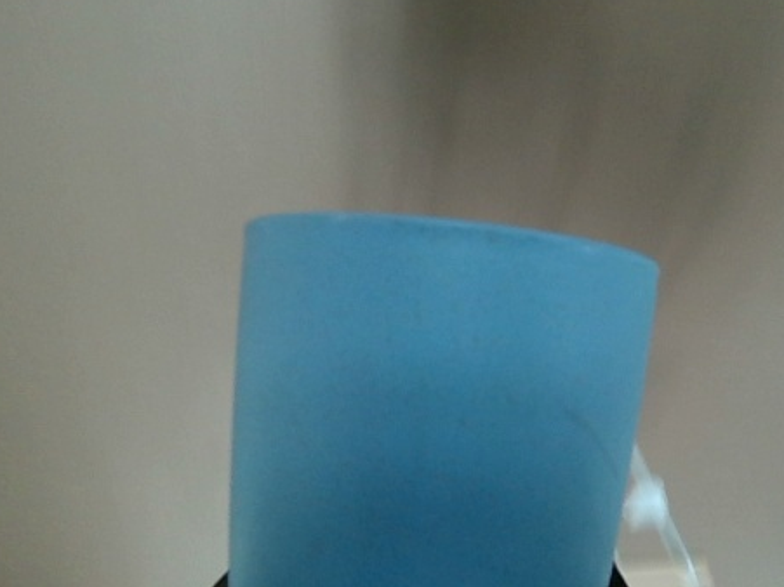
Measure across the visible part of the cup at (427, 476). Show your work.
Physical span ≈ 6.5 cm
Edge pixels: (234, 466), (622, 488)
Span in pixels = √((622 − 234)² + (488 − 466)²) = 389 px
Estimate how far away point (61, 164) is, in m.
0.361
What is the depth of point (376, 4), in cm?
34.1
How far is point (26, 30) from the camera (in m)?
0.321
